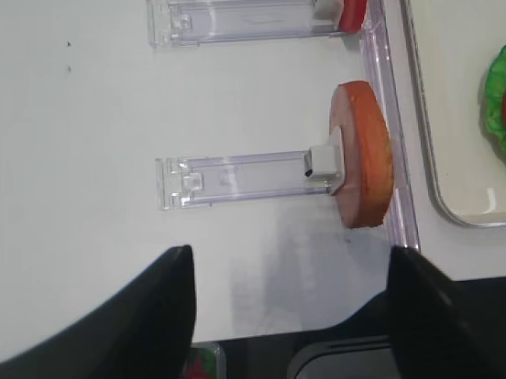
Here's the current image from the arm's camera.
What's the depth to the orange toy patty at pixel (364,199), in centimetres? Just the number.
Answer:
25.0
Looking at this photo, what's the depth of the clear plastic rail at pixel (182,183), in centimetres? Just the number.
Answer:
33.1
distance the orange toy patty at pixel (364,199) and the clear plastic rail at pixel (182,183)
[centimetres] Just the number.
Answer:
14.5
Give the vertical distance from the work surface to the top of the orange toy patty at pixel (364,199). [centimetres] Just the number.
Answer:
9.9
